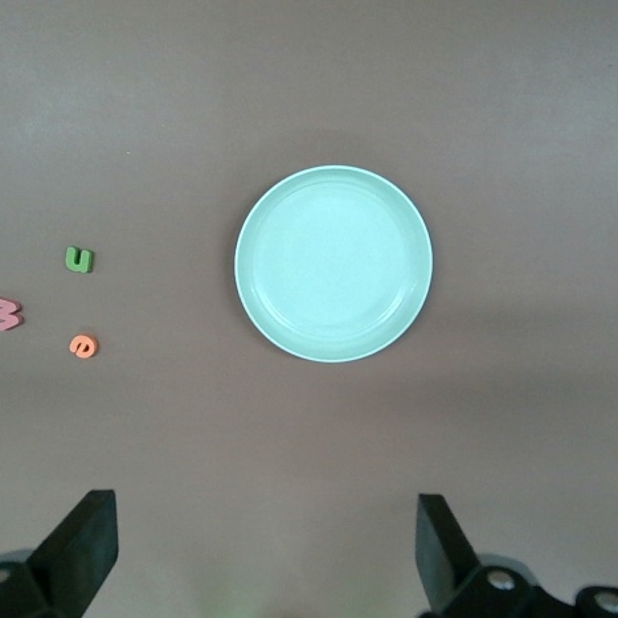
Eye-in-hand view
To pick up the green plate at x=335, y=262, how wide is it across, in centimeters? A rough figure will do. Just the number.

20

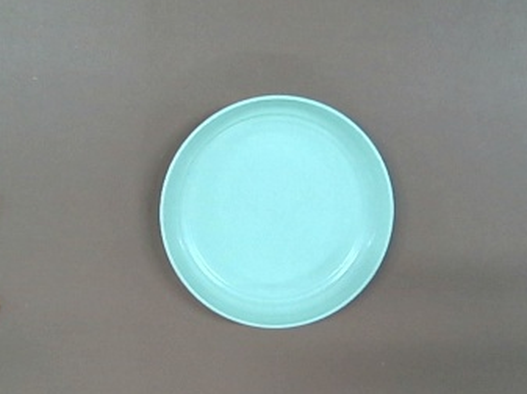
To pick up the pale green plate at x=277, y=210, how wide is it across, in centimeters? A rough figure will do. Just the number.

20

